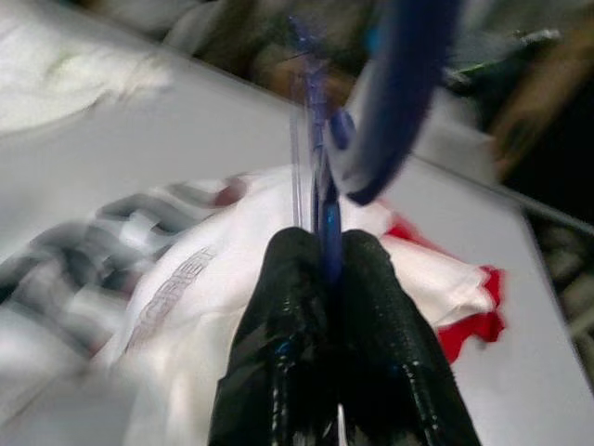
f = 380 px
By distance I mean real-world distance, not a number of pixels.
The distance from pixel x=37, y=340 to pixel x=102, y=68 is 483mm.
Between pixel x=37, y=340 and pixel x=412, y=257, the one lying at greater depth is pixel x=412, y=257.
Checking pixel x=102, y=68 against pixel x=410, y=253, the one with less depth is pixel x=410, y=253.
In this image, pixel x=23, y=39 is behind pixel x=74, y=237 by roughly 252mm.
Pixel x=74, y=357 appears at a camera distance of 257mm.
The 3D distance between pixel x=410, y=253 and pixel x=74, y=357 comes to 276mm.
